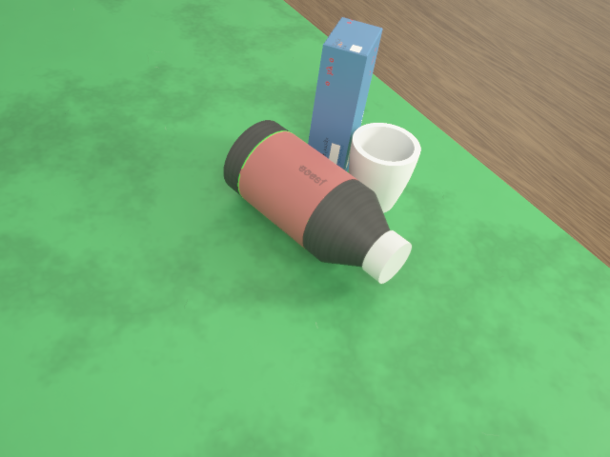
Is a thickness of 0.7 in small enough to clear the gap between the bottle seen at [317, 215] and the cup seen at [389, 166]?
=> no
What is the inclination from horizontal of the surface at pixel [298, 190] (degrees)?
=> 42°
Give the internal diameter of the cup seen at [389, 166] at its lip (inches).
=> 1.5 in
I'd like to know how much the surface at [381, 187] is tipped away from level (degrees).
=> 83°
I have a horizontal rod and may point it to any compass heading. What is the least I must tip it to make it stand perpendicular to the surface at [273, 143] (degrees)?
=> 79°
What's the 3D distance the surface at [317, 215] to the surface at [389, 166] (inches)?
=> 2.6 in
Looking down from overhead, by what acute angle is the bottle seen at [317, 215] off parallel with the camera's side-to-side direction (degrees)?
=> 45°
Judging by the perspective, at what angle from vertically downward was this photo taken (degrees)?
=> 45°
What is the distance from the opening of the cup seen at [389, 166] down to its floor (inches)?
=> 1.8 in
